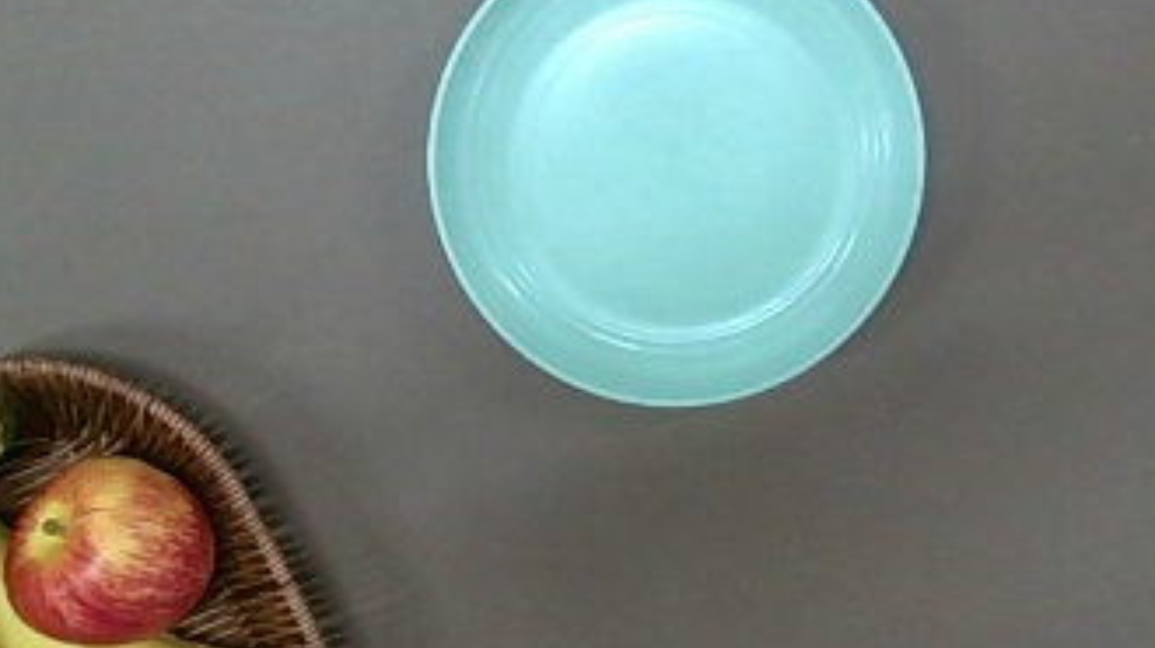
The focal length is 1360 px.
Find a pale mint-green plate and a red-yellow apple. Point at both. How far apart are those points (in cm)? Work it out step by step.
Pale mint-green plate: pixel (677, 120), depth ≈ 55.6 cm
Red-yellow apple: pixel (110, 558), depth ≈ 52.3 cm
Difference across the image ≈ 27.9 cm
Depth difference = 55.6 - 52.3 = 3.3 cm
Total distance = sqrt(difference across the image^2 + depth difference^2) = sqrt(27.9^2 + 3.3^2) = 28.1 cm
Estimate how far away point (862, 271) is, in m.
0.55
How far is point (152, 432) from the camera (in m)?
0.56
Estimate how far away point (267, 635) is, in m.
0.58
